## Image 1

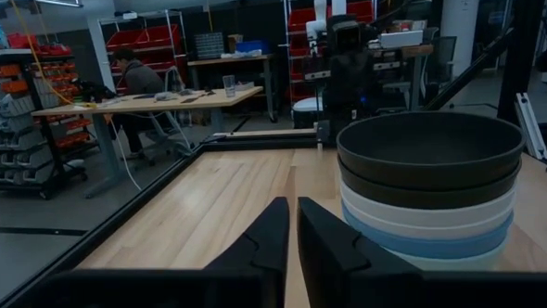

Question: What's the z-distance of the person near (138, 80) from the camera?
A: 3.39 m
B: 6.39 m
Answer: A: 3.39 m

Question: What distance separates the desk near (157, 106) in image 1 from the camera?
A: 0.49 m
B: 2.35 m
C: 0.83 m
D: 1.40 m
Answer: B: 2.35 m

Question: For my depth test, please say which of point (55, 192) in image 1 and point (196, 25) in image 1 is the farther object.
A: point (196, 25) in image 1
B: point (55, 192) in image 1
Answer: A: point (196, 25) in image 1

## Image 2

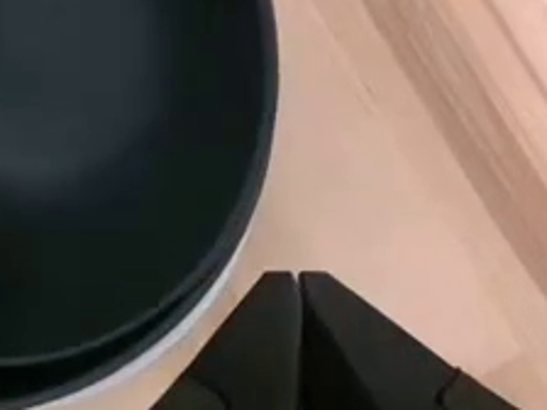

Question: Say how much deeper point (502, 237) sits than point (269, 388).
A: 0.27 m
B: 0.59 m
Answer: A: 0.27 m

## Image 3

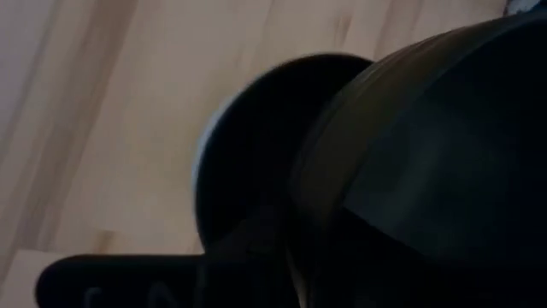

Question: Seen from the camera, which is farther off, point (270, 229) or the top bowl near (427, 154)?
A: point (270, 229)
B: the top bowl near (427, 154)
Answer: B: the top bowl near (427, 154)

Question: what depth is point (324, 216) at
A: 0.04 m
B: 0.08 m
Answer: B: 0.08 m

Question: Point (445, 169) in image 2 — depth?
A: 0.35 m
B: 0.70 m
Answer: A: 0.35 m

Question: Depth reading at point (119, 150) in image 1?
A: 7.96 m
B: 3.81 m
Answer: B: 3.81 m

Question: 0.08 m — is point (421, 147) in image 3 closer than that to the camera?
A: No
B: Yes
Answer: A: No

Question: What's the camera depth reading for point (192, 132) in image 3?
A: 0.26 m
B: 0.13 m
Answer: A: 0.26 m

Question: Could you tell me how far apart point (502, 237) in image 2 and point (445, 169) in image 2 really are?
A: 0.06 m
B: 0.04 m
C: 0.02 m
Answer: B: 0.04 m

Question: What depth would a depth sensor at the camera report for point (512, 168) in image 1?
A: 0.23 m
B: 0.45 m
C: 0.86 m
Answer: A: 0.23 m

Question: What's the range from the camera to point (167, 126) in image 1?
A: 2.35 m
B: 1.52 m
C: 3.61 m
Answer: C: 3.61 m

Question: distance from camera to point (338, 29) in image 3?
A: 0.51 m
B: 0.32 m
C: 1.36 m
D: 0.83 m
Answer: B: 0.32 m

